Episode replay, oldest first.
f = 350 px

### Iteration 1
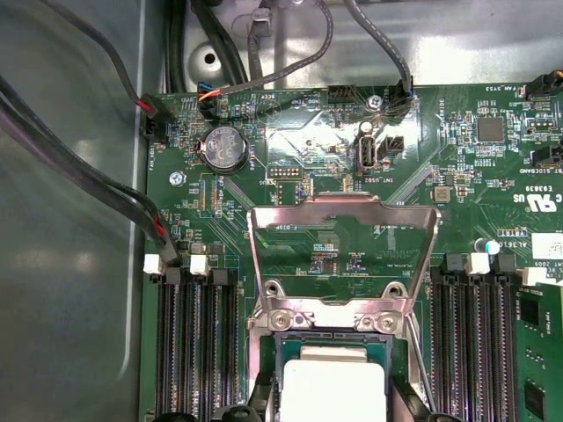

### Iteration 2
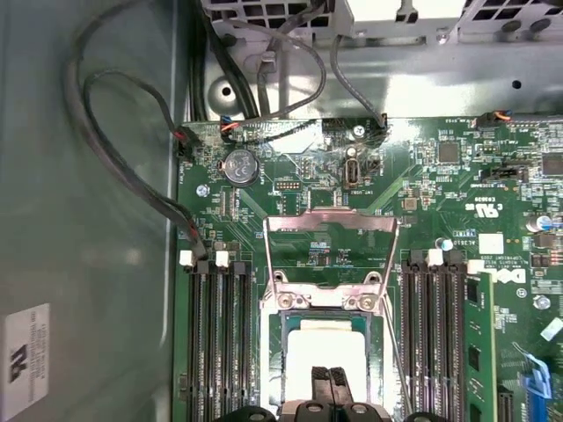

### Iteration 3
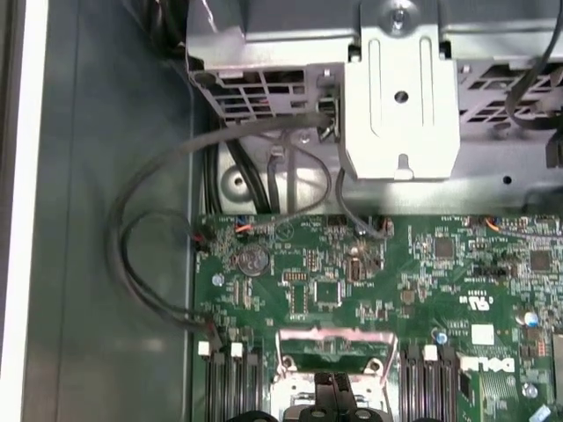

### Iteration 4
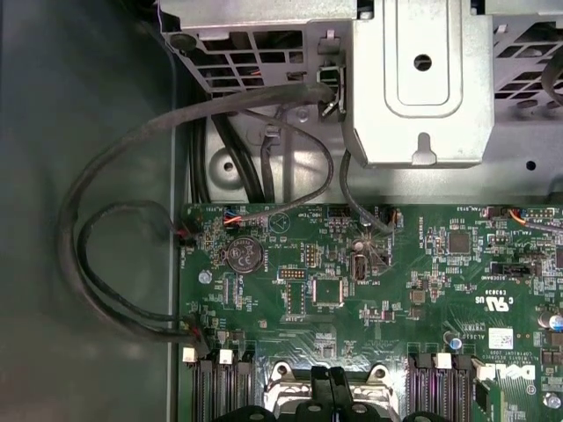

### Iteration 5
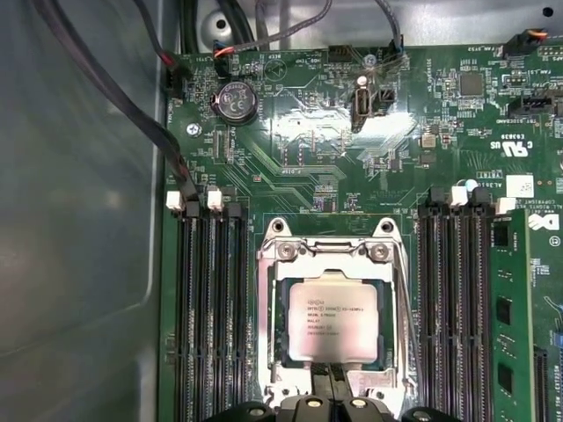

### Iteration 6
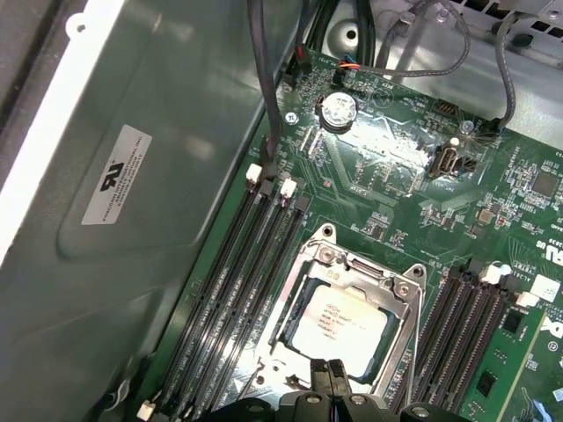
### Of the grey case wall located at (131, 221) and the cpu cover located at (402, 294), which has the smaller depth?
The grey case wall.

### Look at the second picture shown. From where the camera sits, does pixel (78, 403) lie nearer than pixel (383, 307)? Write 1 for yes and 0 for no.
1

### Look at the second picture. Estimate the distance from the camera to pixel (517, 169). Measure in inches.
7.8 in.

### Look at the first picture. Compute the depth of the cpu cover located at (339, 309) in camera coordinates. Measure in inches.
5.9 in.

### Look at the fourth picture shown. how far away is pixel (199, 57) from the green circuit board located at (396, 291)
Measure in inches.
6.3 in.

